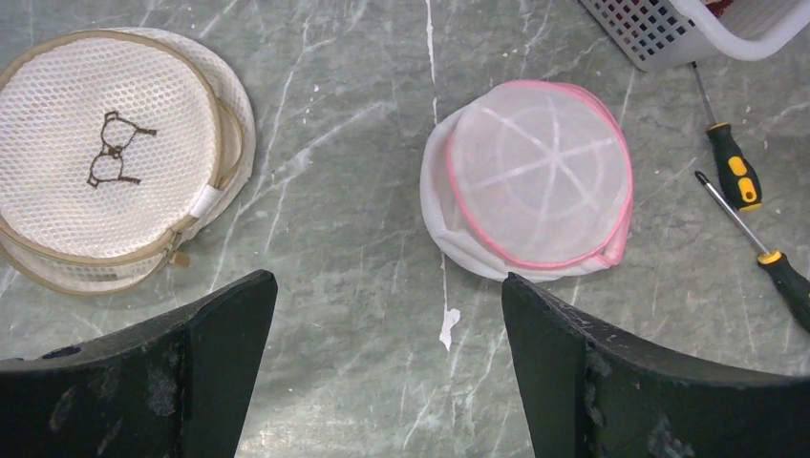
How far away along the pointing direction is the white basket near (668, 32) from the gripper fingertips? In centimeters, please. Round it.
Around 25 centimeters

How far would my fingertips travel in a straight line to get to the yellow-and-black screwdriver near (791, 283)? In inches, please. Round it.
Around 17 inches

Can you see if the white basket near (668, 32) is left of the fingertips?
No

